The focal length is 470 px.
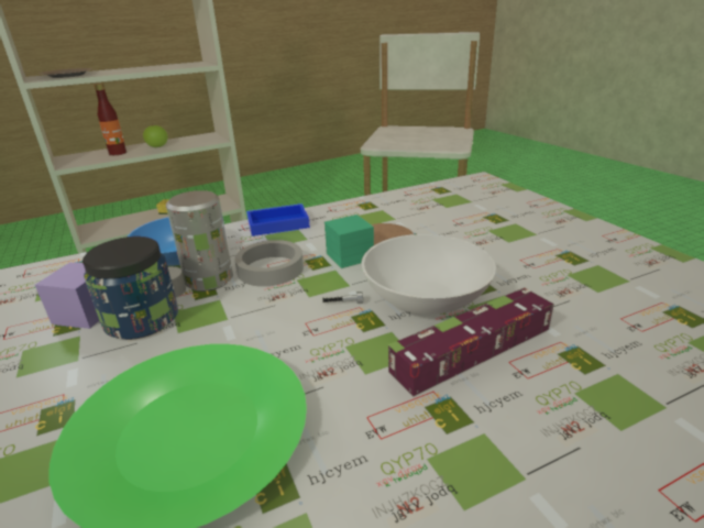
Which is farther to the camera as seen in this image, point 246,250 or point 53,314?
point 246,250

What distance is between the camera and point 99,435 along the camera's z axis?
0.411 m

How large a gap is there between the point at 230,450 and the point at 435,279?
0.344 m

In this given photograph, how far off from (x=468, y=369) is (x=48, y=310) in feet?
1.629

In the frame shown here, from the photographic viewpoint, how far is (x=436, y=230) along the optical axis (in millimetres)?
778

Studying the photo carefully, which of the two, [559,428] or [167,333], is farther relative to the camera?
[167,333]

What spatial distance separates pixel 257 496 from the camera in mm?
364

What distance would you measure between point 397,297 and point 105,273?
31.6 cm

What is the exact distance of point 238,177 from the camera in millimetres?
1811

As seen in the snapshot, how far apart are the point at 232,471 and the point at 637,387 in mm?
379

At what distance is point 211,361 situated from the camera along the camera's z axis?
19.22 inches

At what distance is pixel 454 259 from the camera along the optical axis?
0.634m

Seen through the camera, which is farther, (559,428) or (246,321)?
(246,321)

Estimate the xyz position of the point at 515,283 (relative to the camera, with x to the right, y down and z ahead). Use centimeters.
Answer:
(21.7, 2.6, 62.4)

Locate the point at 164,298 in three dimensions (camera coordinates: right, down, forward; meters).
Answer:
(-0.218, 0.040, 0.547)

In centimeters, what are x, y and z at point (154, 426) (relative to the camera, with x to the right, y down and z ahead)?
(-17.8, 14.7, 42.5)

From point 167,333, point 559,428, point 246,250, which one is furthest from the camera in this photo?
point 246,250

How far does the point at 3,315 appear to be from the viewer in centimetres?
60.2

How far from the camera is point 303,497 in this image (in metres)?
0.362

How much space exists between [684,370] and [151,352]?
1.831ft

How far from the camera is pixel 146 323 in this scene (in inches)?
21.16

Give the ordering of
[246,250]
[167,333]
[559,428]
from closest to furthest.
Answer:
[559,428] < [167,333] < [246,250]

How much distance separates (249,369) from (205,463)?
107 millimetres
